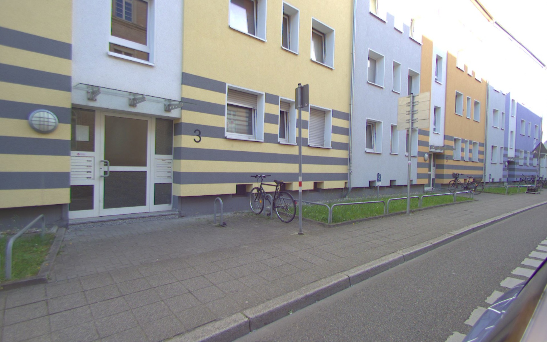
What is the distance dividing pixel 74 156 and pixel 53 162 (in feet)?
1.88

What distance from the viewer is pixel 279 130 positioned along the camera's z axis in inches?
360

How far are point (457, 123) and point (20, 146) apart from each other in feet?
66.8

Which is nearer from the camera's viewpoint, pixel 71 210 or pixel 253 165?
pixel 71 210

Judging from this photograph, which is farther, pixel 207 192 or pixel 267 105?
pixel 267 105

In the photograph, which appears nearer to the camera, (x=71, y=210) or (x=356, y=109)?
(x=71, y=210)

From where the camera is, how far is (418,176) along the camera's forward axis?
47.5ft

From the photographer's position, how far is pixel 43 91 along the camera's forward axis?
4852 millimetres

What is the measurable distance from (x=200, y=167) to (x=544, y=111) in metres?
38.2

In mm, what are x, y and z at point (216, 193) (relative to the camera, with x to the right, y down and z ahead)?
(-1386, 655, 7338)

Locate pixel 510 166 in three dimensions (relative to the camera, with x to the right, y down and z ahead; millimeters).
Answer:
(21453, -121, 25243)

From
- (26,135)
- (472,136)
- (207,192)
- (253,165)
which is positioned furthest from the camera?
(472,136)

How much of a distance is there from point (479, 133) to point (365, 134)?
1379 centimetres

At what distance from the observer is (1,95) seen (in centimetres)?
451

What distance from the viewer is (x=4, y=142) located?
455 centimetres

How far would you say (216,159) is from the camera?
280 inches

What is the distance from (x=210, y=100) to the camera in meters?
6.97

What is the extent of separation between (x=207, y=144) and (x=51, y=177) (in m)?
3.15

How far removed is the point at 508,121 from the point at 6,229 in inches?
1219

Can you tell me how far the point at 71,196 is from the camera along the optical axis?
18.1ft

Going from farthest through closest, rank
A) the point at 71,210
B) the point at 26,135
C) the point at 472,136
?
the point at 472,136 > the point at 71,210 > the point at 26,135

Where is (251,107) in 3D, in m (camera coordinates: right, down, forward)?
(-0.55, -1.72, 8.43)

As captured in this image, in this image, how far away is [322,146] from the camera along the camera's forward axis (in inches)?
391
